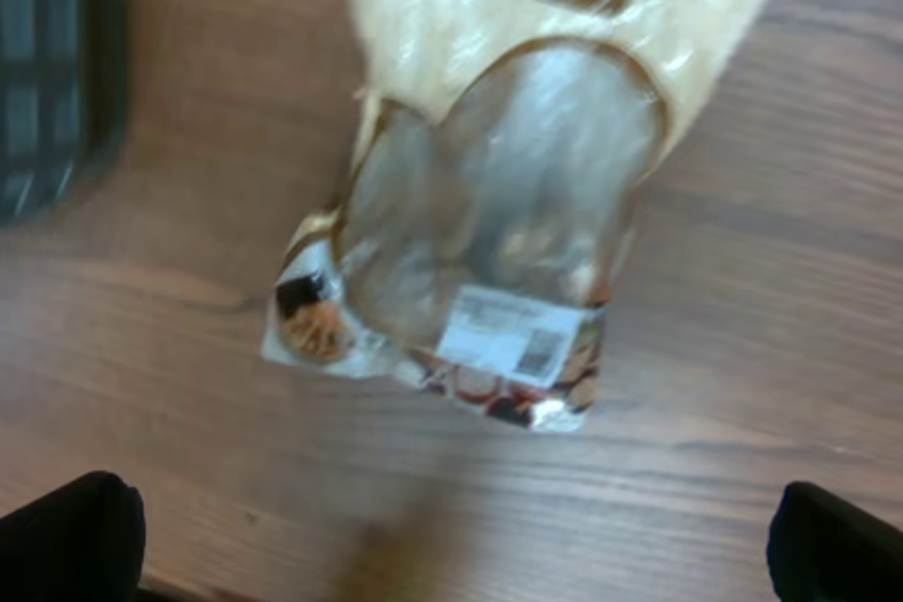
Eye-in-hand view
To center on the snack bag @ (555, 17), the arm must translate right.
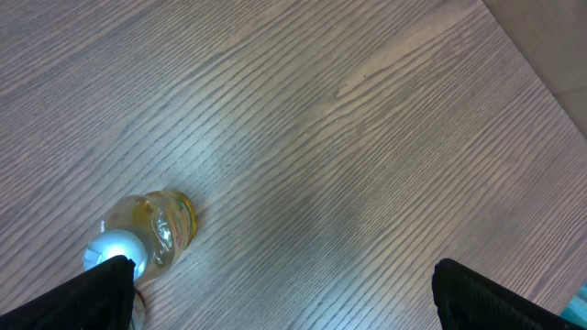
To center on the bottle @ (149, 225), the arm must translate left.
